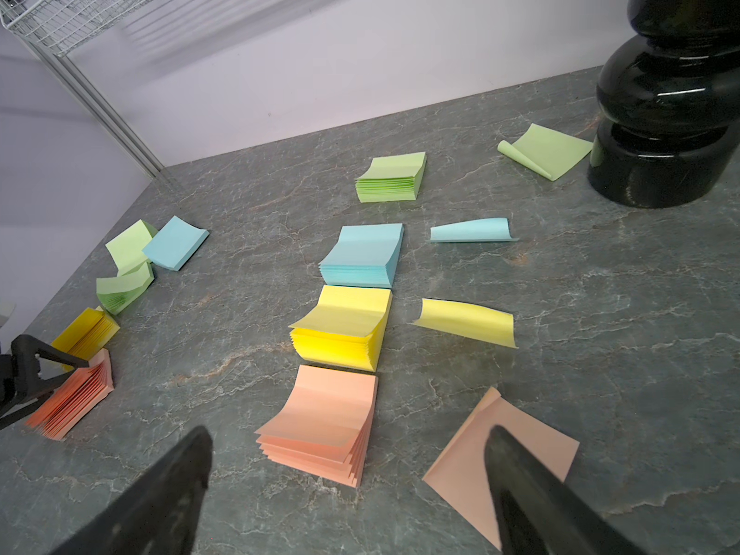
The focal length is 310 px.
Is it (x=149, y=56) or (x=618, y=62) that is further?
(x=149, y=56)

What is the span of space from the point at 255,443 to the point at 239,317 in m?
0.143

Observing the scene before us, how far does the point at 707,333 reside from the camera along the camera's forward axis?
0.749ft

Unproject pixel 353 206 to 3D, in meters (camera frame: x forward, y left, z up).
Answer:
(0.421, 0.025, 0.091)

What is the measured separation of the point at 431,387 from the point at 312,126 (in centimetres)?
51.9

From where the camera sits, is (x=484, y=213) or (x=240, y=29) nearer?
(x=484, y=213)

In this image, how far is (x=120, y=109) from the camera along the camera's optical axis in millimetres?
674

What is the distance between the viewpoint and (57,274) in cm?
59.1

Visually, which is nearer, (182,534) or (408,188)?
(182,534)

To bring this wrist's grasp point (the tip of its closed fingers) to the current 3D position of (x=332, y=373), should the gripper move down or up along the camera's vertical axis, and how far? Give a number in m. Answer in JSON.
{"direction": "down", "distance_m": 0.032}

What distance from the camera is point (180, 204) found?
23.29 inches

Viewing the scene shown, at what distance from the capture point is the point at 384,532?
8.37 inches

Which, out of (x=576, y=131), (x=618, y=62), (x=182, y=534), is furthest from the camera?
(x=576, y=131)

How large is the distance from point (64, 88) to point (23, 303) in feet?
1.455

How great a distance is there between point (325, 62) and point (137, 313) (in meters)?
0.473

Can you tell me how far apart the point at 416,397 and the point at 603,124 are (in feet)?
0.929

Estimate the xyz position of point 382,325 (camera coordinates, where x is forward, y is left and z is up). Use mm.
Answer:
(293, -10, -41)

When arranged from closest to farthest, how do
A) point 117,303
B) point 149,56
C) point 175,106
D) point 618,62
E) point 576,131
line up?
point 618,62
point 576,131
point 117,303
point 149,56
point 175,106

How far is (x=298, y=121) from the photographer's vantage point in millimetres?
595

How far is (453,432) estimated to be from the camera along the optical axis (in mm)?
236

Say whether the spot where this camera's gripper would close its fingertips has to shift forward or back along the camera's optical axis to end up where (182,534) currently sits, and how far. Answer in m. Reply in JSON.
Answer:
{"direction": "back", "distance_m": 0.017}

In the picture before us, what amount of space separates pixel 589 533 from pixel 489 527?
0.556 feet

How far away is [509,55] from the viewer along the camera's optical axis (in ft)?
1.448

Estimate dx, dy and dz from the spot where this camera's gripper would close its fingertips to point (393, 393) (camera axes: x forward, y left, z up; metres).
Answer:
(0.168, -0.026, -0.042)

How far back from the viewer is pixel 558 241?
300 mm

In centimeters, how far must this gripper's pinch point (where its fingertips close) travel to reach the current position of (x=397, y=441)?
16.3

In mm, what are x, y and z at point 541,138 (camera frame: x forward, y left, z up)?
(380, -199, 153)
